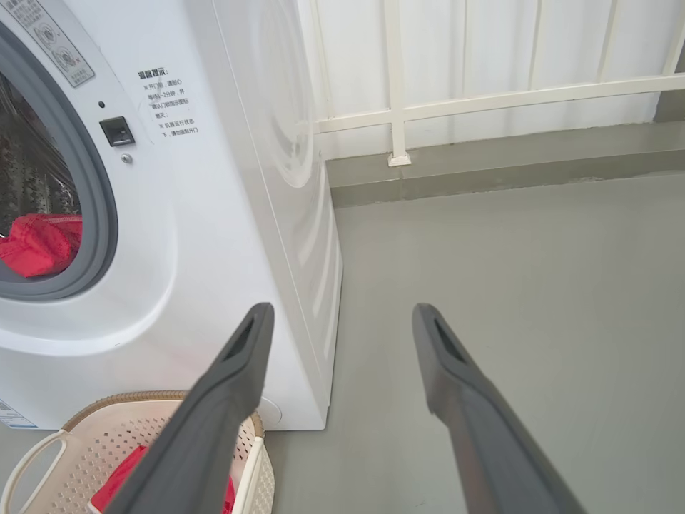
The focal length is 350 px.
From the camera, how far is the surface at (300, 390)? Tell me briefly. Seen from the camera, the surface at (300, 390) lies at a depth of 45.6 cm.
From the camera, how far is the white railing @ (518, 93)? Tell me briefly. Seen from the camera, the white railing @ (518, 93) lies at a depth of 114.0 cm.
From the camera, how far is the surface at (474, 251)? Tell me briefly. Seen from the camera, the surface at (474, 251) lies at a depth of 88.5 cm.
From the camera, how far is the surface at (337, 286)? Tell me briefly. Seen from the camera, the surface at (337, 286) lies at a depth of 75.9 cm.
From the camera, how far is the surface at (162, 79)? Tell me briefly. Seen from the camera, the surface at (162, 79) lies at a depth of 25.1 cm.
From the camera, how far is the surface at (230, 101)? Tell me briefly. Seen from the camera, the surface at (230, 101) lies at a depth of 28.7 cm.
